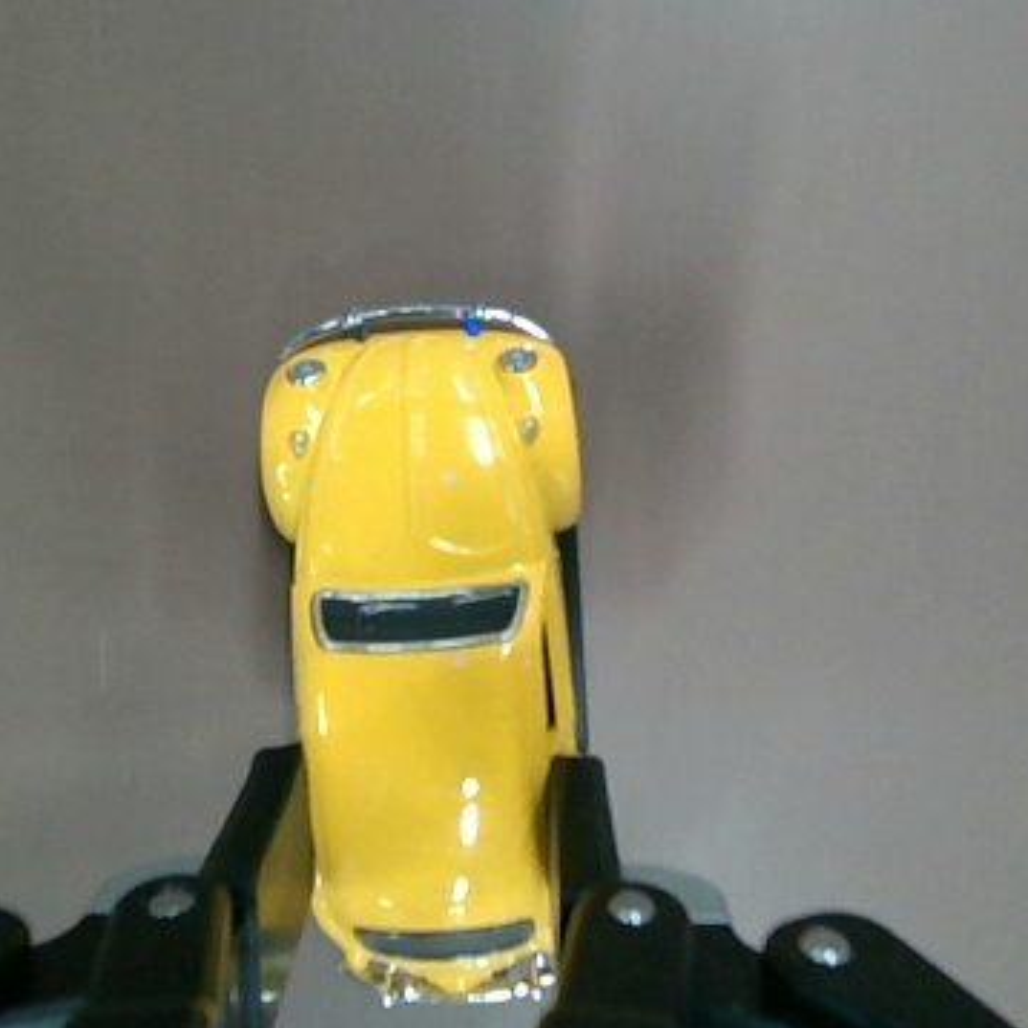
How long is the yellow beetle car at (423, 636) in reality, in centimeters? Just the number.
9.6
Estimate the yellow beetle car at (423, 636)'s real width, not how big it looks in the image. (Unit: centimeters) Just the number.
3.8
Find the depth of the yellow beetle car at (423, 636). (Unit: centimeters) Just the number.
14.3
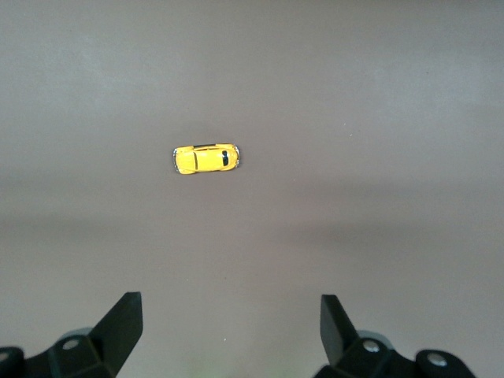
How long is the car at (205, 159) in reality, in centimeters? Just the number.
11.2
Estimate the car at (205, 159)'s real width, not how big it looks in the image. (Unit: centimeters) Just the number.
4.4
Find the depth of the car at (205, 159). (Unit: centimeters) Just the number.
50.2
